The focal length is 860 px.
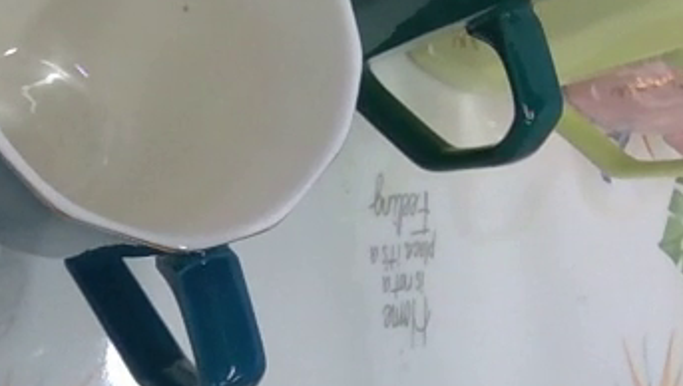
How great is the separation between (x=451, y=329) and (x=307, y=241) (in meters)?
0.073

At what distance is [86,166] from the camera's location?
0.253 meters

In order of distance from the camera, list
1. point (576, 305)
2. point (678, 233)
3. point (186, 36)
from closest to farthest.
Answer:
point (186, 36), point (576, 305), point (678, 233)

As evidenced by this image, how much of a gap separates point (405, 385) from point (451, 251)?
0.182 feet

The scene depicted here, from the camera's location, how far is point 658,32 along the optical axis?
0.272m

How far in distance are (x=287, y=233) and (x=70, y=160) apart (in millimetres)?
82

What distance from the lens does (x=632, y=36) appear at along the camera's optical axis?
0.906 ft

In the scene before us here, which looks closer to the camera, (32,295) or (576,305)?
(32,295)

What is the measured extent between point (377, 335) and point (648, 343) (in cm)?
15.6

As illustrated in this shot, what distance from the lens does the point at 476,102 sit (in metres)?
0.360

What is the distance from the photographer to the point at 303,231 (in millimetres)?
305

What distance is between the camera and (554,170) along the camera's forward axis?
1.259 ft

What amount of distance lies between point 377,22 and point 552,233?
176mm

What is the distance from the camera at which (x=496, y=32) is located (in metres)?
0.228

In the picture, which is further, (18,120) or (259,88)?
(18,120)

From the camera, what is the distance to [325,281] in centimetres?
30.8

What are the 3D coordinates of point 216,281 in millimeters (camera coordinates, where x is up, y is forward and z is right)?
(-18, 173, -26)

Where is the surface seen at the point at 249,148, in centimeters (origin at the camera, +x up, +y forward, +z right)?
(0.9, 18.7, -2.0)

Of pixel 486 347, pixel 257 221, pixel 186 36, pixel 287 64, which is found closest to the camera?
pixel 257 221

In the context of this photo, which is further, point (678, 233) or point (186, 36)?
point (678, 233)

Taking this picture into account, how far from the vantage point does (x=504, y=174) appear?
365 millimetres

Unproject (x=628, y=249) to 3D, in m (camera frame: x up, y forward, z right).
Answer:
(-0.027, 0.409, 0.126)

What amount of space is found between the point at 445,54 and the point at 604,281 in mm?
138
